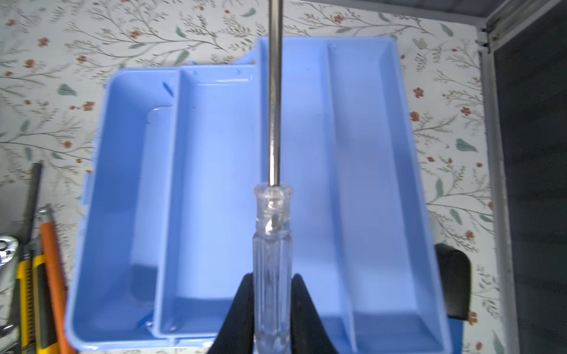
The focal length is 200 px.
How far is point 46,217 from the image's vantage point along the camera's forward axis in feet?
0.876

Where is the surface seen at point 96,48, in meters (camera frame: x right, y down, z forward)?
(-0.288, -0.190, 0.323)

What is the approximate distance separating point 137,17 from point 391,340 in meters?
0.511

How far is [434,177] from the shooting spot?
28.2 centimetres

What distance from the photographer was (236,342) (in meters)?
0.054

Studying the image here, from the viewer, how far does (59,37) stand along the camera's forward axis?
326 mm

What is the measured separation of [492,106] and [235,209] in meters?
0.470

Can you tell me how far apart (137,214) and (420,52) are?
48.9cm

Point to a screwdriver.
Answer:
(272, 245)

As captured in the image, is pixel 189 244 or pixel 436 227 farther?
pixel 436 227

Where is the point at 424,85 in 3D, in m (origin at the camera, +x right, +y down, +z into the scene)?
(0.238, -0.128, 0.312)

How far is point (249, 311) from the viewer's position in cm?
6.7

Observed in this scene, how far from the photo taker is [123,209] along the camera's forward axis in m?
0.244

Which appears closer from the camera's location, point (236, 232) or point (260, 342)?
point (260, 342)

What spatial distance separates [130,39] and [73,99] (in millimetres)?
125

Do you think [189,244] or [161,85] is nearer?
[189,244]

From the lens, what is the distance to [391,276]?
0.502 feet

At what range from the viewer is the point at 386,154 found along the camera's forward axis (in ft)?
0.577
